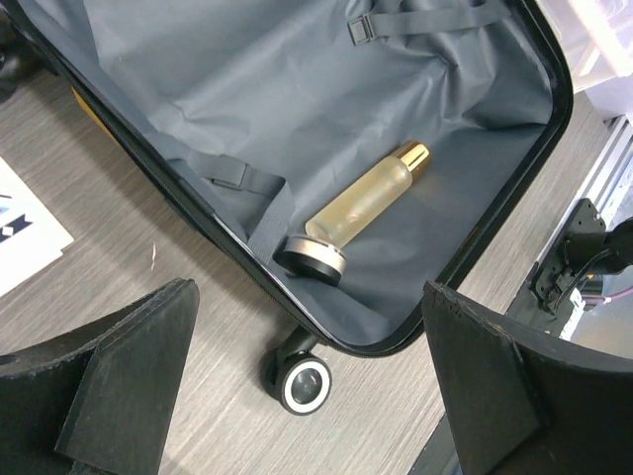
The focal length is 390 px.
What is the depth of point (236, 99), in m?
0.375
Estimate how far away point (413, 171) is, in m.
0.434
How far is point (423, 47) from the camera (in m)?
0.454
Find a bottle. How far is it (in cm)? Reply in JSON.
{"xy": [357, 207], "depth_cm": 40.8}
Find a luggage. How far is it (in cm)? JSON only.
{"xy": [253, 108], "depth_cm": 38.3}
